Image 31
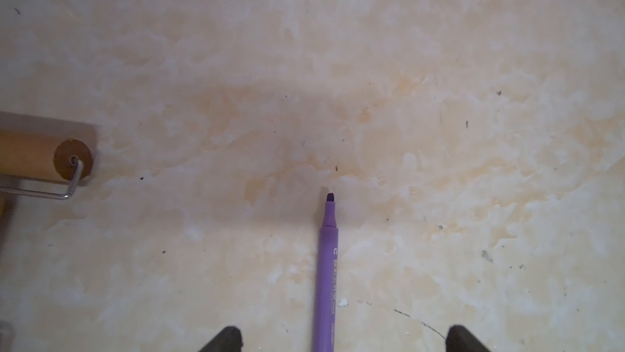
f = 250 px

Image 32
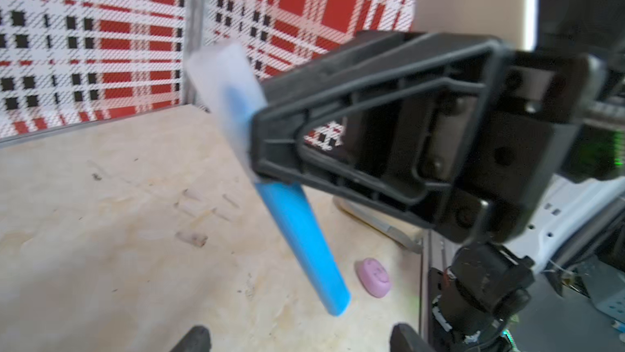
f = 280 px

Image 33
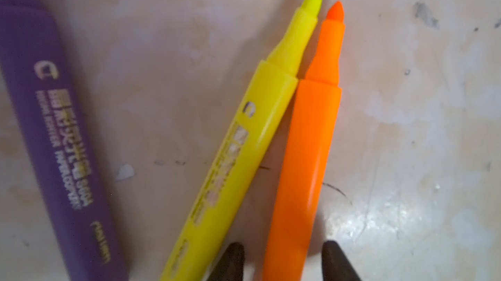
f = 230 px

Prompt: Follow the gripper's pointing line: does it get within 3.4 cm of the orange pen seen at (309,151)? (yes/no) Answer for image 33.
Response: no

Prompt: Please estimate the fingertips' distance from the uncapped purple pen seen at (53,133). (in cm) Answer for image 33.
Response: 8.8 cm

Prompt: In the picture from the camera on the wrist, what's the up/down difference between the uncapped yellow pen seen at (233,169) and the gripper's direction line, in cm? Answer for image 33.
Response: 3.9 cm up

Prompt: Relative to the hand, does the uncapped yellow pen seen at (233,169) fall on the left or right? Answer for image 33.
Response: left

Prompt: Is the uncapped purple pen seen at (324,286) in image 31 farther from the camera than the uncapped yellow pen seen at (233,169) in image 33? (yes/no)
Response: yes

